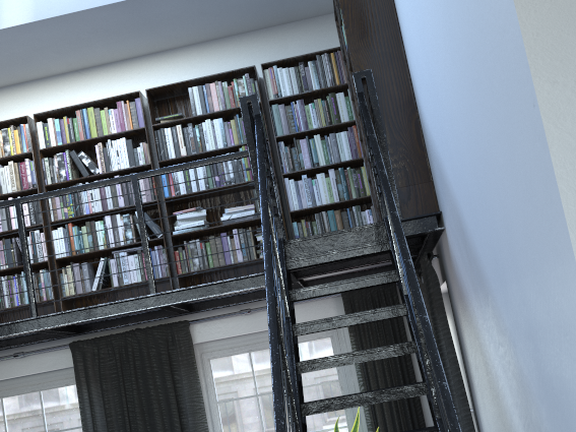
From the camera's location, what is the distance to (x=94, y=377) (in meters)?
6.71

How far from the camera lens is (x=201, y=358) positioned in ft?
22.6

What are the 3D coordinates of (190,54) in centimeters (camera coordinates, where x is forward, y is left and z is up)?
(715, 78, 128)

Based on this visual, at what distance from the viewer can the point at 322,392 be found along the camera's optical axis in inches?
267

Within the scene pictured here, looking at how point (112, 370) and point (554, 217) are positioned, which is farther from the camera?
point (112, 370)

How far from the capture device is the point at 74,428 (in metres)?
6.88

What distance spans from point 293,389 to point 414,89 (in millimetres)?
1867

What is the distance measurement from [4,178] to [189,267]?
1.62 m

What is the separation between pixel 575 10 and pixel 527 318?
104 centimetres

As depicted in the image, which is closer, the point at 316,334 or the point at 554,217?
the point at 554,217

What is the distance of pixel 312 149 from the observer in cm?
666

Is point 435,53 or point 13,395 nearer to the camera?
point 435,53

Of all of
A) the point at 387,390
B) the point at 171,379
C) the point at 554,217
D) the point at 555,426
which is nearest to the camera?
the point at 554,217

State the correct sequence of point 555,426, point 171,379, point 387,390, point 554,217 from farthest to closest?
point 171,379 → point 387,390 → point 555,426 → point 554,217

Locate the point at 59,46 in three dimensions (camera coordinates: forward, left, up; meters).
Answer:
(6.68, 1.70, 1.26)

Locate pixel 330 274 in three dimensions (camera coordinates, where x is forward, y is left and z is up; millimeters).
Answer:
(6620, -311, -433)

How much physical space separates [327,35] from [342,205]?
138 centimetres

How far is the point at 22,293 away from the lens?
6.68 m

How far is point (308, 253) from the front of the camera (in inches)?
184

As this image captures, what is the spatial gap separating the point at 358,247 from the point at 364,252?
4 centimetres

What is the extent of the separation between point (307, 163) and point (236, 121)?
624mm

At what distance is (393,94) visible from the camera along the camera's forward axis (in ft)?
16.0

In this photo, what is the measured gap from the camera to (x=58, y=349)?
22.3 ft
